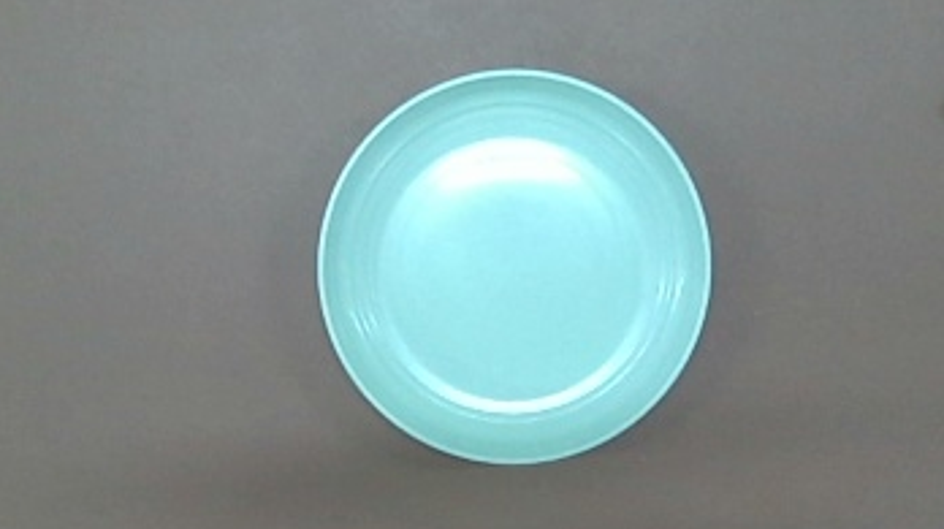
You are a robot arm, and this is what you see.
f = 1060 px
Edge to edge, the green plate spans 19.9 cm.
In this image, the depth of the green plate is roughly 54.5 cm.
